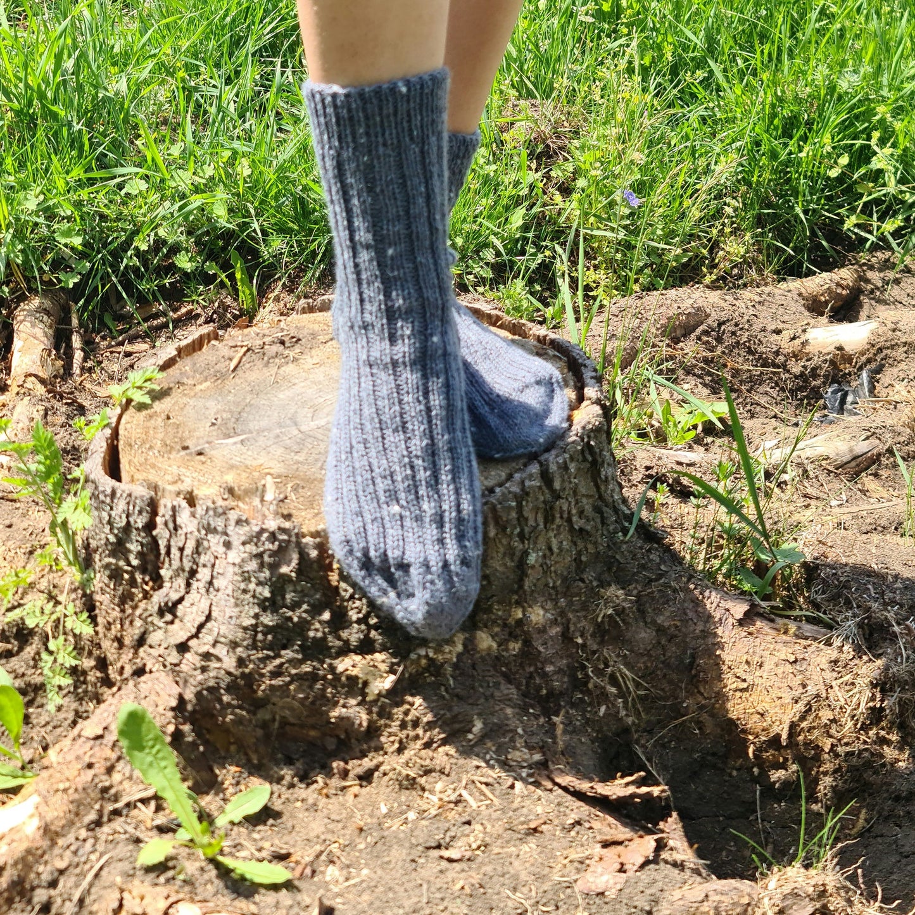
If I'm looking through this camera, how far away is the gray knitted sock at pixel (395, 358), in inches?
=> The gray knitted sock at pixel (395, 358) sits about 35.4 inches away.
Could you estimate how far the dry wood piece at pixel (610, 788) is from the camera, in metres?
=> Looks like 0.925 metres.
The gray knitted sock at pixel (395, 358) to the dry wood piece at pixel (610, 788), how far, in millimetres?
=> About 291 millimetres apart.
